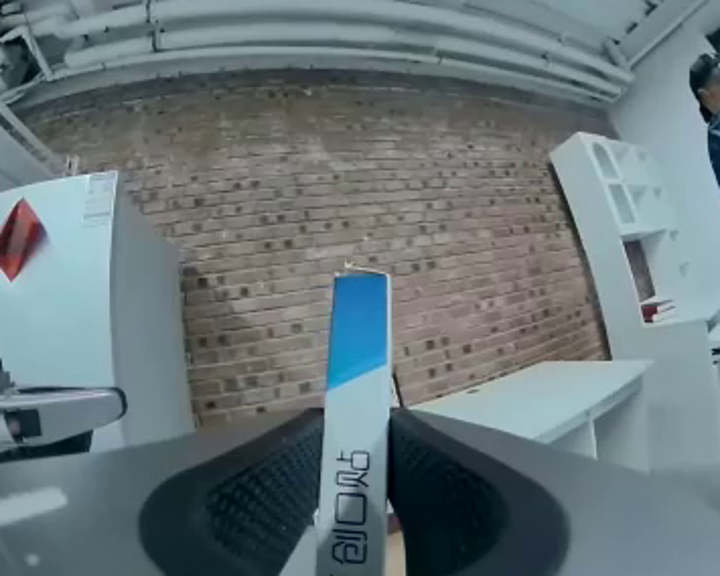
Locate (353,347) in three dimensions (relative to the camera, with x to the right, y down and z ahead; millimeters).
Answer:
(-2, 22, 113)

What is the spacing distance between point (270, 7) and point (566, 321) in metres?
2.195

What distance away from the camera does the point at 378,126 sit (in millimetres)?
1504

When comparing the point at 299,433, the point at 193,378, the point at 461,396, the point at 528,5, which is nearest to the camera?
the point at 299,433

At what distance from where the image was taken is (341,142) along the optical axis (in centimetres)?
143.0

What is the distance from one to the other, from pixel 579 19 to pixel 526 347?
248.1 cm

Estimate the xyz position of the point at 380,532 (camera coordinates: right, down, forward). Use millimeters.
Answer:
(7, 85, 93)

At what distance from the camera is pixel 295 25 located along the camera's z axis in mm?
1192

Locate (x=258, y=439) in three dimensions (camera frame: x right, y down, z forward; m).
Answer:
(-0.029, 0.044, 0.083)

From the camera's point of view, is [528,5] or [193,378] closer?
[193,378]

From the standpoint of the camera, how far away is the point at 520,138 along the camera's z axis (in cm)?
175.2

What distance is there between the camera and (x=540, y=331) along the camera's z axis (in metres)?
1.477

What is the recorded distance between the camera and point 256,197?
127.9 cm

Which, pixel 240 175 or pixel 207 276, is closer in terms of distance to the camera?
pixel 207 276

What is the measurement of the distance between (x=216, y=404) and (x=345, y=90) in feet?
5.507

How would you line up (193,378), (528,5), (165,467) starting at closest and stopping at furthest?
(165,467) → (193,378) → (528,5)

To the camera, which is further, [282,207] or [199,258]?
[282,207]

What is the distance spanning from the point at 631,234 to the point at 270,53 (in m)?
2.213

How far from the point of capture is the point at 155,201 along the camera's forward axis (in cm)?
117.1

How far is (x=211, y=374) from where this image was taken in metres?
1.106

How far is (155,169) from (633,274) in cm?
292.0

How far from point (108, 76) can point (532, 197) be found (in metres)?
2.550

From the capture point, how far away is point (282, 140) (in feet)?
4.471
